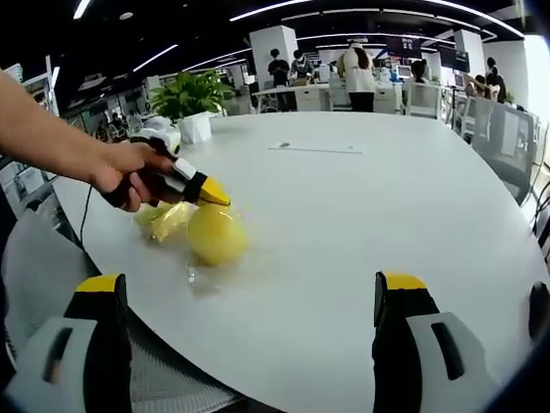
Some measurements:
[request] With pixel columns counted from the left edge, is the potted plant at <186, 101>'s column minus the centre column positive or negative?
[reply] negative
[request] Would an on-camera flash light the potted plant more strongly than the round yellow block at <217, 237>?
[reply] no
[request] If a depth map placed the potted plant at the distance where the round yellow block at <217, 237> really is, would the mapped distance for the potted plant be too low or too high?
[reply] too low
[request] In a selfie-style mirrored version of this photo, is the potted plant on the left side?
[reply] no
